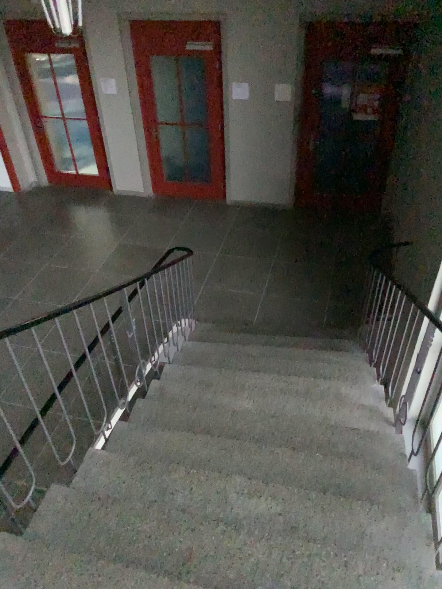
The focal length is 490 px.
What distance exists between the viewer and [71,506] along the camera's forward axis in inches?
79.6

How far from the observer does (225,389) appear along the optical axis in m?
3.38

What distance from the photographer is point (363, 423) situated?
297 centimetres

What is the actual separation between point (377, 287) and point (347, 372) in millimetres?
903

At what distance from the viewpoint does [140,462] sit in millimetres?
2410

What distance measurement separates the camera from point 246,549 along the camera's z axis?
187cm

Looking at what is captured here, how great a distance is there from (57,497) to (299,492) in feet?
3.51

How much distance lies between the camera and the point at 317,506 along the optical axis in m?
2.15

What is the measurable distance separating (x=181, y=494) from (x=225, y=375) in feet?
4.91

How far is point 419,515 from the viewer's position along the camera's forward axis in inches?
86.3

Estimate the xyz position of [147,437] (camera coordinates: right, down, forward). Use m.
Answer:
(-0.40, 0.81, 2.66)

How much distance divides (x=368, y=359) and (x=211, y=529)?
8.17 ft

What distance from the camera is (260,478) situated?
2.33m

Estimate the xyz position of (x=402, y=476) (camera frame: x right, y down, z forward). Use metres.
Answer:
(0.92, 0.94, 2.44)

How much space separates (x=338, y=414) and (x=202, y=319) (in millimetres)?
2077

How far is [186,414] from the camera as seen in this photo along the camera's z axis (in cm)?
297

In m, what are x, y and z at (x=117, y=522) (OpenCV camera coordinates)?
(-0.42, 0.95, 1.97)
